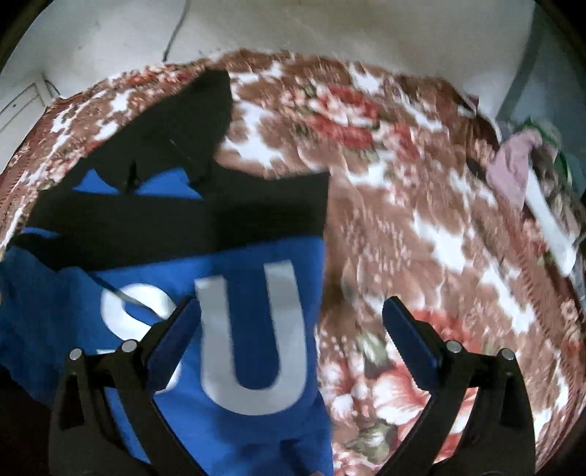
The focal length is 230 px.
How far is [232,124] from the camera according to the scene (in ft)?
1.27

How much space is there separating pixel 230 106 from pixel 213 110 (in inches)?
2.45

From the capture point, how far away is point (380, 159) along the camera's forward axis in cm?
38.3

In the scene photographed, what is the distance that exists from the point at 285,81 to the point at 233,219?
0.50m

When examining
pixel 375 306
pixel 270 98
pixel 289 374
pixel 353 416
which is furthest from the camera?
pixel 270 98

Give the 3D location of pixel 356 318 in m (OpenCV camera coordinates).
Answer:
(0.063, 0.079, 0.210)

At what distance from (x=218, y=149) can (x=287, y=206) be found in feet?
0.71

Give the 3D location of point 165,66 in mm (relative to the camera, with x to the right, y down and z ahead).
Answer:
(-427, -577, 495)

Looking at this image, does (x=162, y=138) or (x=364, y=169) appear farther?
(x=364, y=169)

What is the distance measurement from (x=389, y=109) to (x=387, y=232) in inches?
16.83

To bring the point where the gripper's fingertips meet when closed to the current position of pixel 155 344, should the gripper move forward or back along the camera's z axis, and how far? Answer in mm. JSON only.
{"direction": "back", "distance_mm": 63}

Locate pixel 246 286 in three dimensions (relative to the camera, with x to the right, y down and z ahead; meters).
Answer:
(-0.035, 0.035, 0.163)

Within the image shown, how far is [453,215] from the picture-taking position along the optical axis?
337 mm

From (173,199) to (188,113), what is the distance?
200 mm

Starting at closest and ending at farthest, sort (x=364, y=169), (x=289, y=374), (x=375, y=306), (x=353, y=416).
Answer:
(x=289, y=374)
(x=353, y=416)
(x=375, y=306)
(x=364, y=169)

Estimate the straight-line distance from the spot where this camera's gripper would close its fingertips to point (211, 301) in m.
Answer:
0.07

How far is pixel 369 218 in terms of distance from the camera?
294mm

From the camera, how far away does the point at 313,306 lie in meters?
0.15

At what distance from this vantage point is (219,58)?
1.682ft

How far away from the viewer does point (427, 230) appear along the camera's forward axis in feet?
0.99

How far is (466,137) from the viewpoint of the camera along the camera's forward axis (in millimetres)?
518

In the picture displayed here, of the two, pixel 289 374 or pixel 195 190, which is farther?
pixel 195 190

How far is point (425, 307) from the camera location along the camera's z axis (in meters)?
0.23

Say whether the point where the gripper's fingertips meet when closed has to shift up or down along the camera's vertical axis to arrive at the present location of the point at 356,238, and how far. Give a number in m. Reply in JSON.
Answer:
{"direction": "up", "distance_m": 0.036}

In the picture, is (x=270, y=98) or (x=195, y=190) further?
(x=270, y=98)

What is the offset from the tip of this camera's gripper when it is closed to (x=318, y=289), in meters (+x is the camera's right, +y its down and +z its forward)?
(0.017, 0.001, 0.031)

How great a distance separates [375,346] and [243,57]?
76.5cm
